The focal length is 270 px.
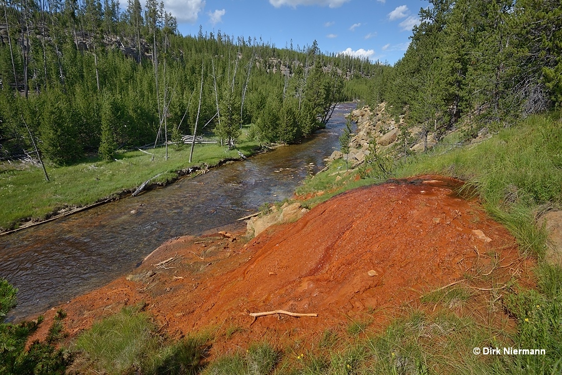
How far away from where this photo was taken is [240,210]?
1817cm

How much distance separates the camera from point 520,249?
4203 millimetres

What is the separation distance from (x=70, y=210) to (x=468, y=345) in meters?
23.6

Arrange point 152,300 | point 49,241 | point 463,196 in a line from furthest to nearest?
1. point 49,241
2. point 152,300
3. point 463,196

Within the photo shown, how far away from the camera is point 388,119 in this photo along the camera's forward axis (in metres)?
44.8

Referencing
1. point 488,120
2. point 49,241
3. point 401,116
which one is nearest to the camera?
point 488,120

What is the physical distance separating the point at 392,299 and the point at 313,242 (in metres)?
2.58

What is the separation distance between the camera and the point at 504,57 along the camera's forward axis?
962cm

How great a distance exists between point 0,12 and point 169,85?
44.9 m

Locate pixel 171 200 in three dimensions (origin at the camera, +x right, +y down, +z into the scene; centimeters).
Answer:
(-843, 103, 2058)

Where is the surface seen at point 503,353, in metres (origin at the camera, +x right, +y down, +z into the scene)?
(2.38, 1.77, 2.86)

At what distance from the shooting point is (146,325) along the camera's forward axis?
640cm

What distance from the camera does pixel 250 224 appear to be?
1340 centimetres

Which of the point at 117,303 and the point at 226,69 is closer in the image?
the point at 117,303

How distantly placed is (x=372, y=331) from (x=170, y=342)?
4.28 m

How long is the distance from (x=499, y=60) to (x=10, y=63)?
72.1 meters

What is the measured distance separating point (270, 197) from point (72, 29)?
305 ft

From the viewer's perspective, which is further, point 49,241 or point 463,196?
point 49,241

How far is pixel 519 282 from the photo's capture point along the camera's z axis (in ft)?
12.3

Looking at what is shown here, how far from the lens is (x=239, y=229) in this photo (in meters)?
14.7

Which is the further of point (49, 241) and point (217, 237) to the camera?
point (49, 241)

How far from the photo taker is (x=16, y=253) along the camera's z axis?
47.0 feet

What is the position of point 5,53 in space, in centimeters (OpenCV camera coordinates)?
(-5038, -2453, 4900)
